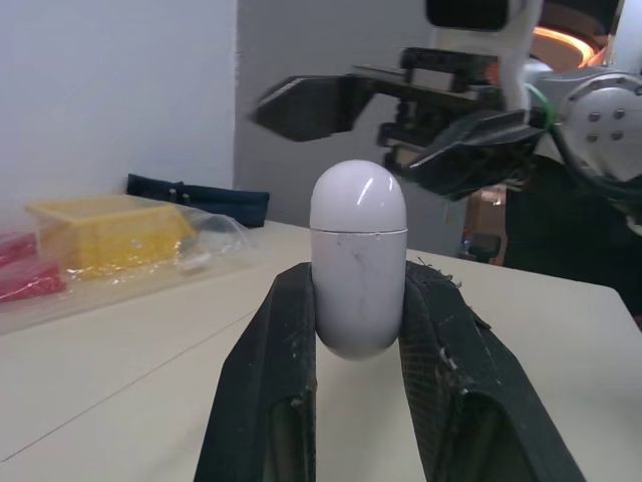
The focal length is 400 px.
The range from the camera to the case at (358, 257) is 8.0 centimetres.
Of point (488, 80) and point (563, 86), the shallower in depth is point (488, 80).
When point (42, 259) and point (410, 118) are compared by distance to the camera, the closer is point (410, 118).
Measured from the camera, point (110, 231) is 49.0 centimetres away.
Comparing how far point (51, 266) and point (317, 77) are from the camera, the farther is point (51, 266).
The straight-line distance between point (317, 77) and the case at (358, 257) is 12.9 centimetres.
